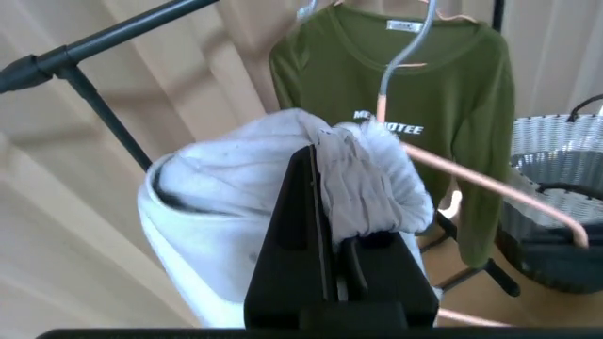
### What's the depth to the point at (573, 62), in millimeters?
1058 mm

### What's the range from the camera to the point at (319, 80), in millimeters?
644 mm

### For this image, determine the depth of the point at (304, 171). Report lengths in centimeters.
10.8 cm

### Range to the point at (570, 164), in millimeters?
1030 mm

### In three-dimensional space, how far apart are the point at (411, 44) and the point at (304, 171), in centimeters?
48.7 cm

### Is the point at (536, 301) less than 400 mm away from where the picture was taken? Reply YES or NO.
NO

